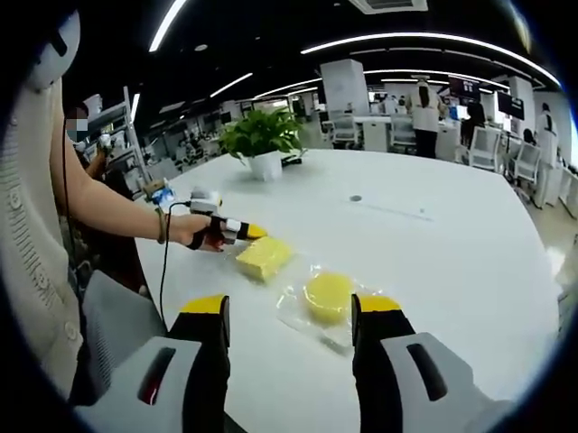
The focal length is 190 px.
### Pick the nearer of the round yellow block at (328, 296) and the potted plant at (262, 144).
the round yellow block

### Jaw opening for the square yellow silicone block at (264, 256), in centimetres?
~9.6 centimetres

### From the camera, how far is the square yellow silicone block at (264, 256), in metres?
~0.364 metres

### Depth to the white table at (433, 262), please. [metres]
~0.294 metres

